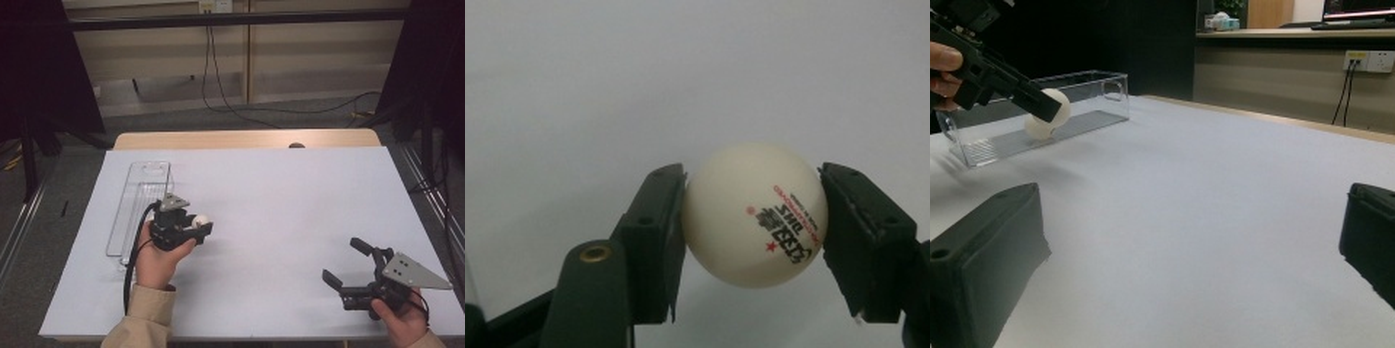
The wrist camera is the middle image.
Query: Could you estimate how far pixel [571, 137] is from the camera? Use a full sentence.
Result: From the lens, pixel [571, 137] is about 19.5 centimeters away.
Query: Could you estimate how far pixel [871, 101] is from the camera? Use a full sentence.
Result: From the lens, pixel [871, 101] is about 23.1 centimeters away.
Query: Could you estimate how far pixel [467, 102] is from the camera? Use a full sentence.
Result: From the lens, pixel [467, 102] is about 20.0 centimeters away.
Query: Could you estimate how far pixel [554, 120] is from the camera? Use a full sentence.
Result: From the lens, pixel [554, 120] is about 19.9 centimeters away.
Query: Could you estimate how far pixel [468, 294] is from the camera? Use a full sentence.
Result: From the lens, pixel [468, 294] is about 15.0 centimeters away.
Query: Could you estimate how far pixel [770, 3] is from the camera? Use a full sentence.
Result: From the lens, pixel [770, 3] is about 27.8 centimeters away.
